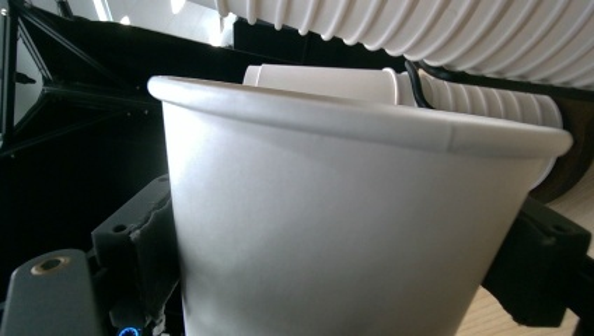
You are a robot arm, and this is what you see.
Operator: How far away does the surface at (80,135) sit from the point where this was shot (metres)? Answer in JSON.
Robot: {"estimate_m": 1.358}
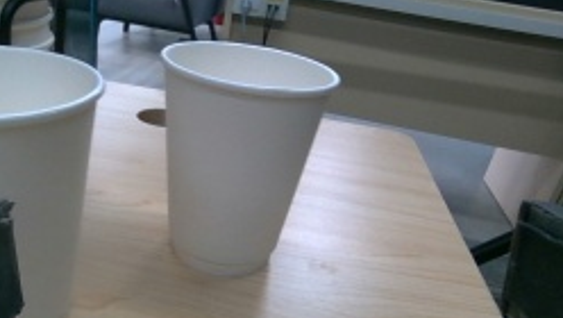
Operator: How far away does the surface at (132,12) sit from the point where this was shot (metres)? Answer in JSON.
Robot: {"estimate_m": 3.310}
